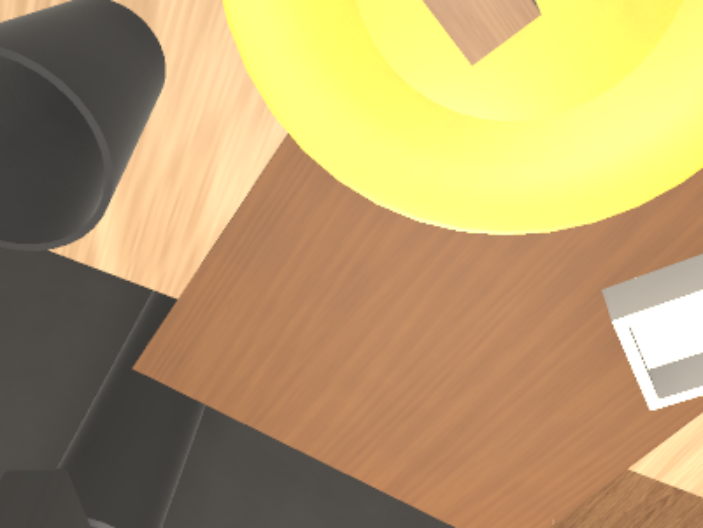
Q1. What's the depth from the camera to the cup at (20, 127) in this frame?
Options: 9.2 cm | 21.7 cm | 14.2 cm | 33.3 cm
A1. 33.3 cm

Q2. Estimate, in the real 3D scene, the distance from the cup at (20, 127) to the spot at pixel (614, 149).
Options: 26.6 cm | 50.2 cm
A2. 26.6 cm

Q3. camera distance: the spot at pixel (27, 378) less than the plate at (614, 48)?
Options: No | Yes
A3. No

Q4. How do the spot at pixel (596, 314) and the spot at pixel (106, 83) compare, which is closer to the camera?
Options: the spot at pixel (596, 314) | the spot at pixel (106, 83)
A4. the spot at pixel (106, 83)

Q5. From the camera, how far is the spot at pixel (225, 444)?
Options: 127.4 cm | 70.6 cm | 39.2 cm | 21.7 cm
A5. 70.6 cm

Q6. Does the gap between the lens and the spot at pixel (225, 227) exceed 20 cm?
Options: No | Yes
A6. Yes

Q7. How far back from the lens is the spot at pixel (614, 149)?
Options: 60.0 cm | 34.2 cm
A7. 34.2 cm

